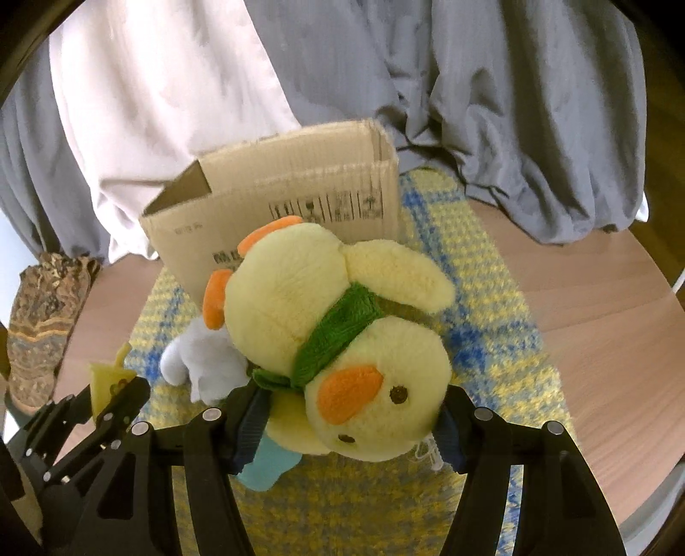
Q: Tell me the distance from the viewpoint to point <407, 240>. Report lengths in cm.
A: 33.3 cm.
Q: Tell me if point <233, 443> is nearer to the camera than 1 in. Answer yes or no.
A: No.
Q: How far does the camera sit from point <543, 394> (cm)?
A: 17.5 cm.
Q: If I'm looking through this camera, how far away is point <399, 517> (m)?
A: 0.139 m.
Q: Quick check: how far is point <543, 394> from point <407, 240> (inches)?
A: 9.6 in.
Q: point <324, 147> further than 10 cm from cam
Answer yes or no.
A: Yes.
